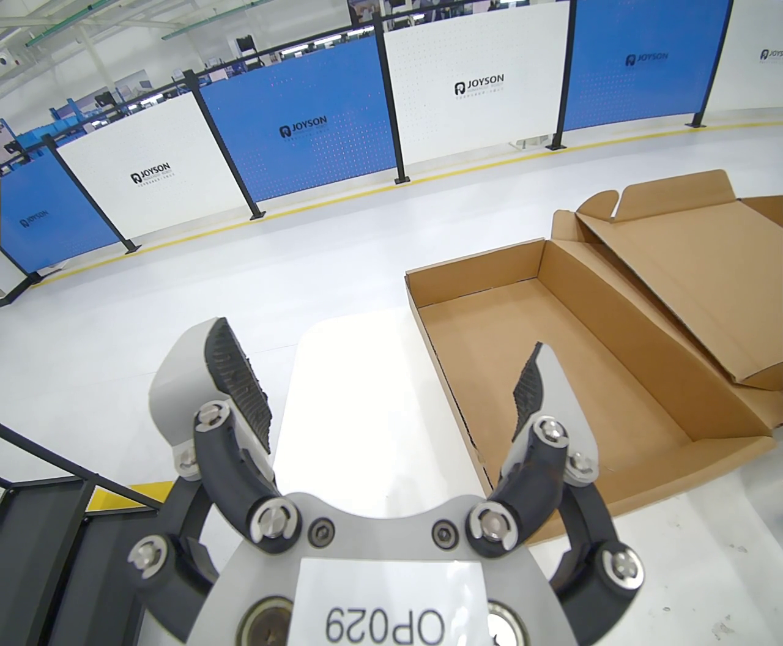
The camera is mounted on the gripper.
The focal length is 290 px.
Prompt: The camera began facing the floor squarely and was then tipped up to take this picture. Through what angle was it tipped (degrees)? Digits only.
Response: 46

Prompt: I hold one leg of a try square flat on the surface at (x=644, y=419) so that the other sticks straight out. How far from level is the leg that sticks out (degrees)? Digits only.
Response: 89

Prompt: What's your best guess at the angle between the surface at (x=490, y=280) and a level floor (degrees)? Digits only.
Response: 84

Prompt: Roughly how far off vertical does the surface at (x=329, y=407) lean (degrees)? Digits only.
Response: 90

